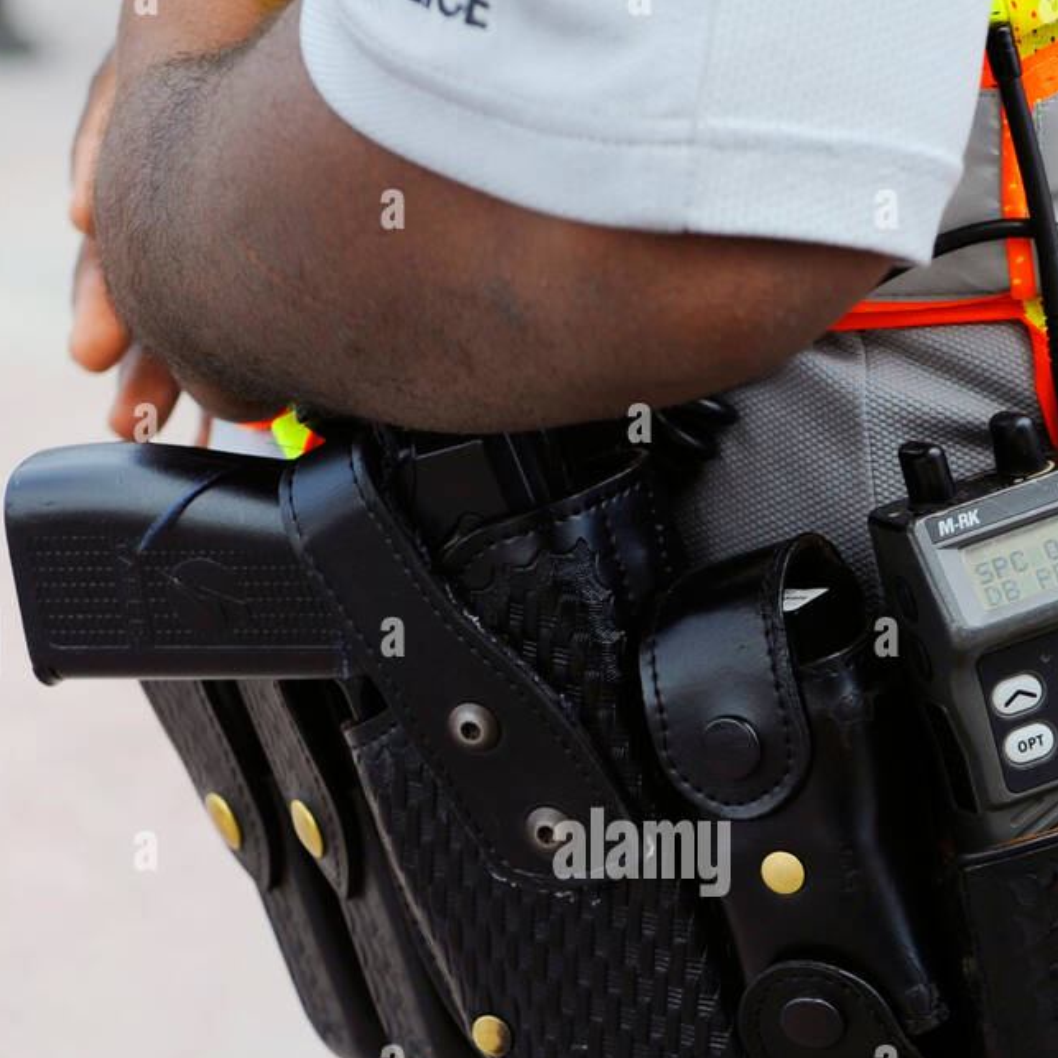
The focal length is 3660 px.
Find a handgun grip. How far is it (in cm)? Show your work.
Pixel: (160, 570)
Edge pixels: (5, 514), (339, 629)
Size in pixels = √((339 - 5)² + (629 - 514)²) = 353 px
Real size ≈ 8.3 cm
Distance from the camera = focal length · real size / size in pixels = 3660 · 8.3 / 353 = 86.1 cm
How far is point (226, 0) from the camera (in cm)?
90.8
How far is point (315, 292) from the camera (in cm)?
79.6
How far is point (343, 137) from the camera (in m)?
0.769
